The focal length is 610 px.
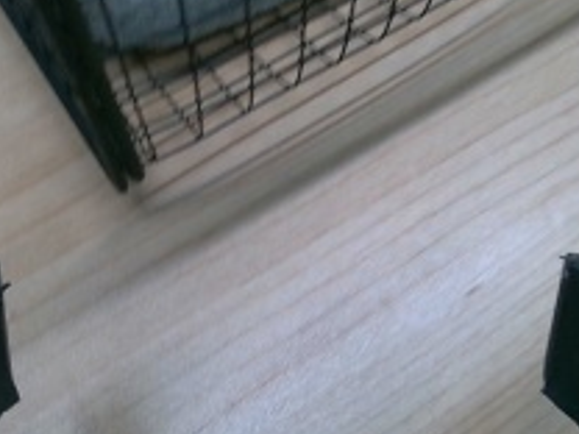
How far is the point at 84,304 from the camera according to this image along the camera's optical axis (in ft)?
0.437

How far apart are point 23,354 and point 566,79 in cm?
15.0

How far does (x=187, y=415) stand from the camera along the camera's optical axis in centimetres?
12.2

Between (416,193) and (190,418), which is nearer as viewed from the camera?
(190,418)

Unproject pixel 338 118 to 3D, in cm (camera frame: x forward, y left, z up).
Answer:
(15.9, -1.2, 2.5)

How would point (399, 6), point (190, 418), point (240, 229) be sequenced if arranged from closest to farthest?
point (190, 418), point (240, 229), point (399, 6)

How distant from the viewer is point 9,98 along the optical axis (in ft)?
0.529

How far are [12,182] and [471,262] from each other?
113 mm

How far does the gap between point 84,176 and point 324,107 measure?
0.211 ft

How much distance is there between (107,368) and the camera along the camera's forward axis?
0.126m

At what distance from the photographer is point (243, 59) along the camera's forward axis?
0.168m

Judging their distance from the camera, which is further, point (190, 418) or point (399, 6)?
point (399, 6)

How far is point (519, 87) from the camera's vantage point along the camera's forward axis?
0.164 metres

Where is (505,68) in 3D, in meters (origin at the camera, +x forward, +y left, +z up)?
(0.167, -0.055, 0.039)

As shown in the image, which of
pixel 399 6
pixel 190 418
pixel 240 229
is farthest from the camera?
pixel 399 6

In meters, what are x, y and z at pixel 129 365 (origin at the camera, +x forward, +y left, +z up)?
(0.127, 0.035, -0.032)

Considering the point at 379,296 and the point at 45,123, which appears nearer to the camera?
the point at 379,296

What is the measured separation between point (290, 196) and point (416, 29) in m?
0.063

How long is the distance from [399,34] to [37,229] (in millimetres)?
110

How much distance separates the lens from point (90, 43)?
9.6 cm

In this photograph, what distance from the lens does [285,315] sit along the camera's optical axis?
13.3 centimetres

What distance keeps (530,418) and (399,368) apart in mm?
26

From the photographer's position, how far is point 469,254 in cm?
14.1
